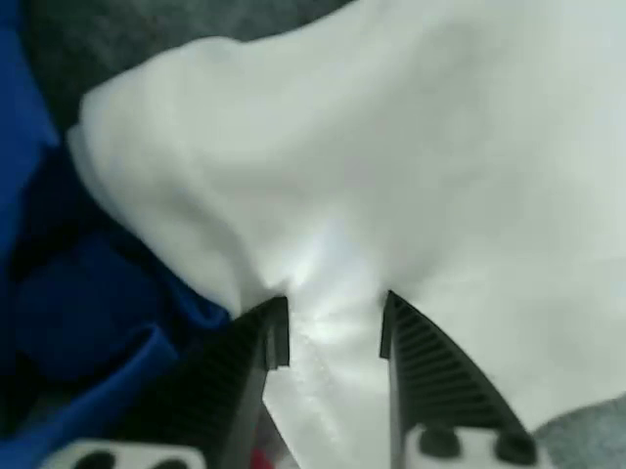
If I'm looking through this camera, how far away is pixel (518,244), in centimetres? 12.3 centimetres
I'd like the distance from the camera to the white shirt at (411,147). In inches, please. 4.1 inches
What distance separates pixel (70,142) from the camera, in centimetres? 9.7 centimetres
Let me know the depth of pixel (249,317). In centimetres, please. 11.5 centimetres
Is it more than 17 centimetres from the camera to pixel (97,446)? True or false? false
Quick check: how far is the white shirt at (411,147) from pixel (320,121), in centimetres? 2.3 centimetres
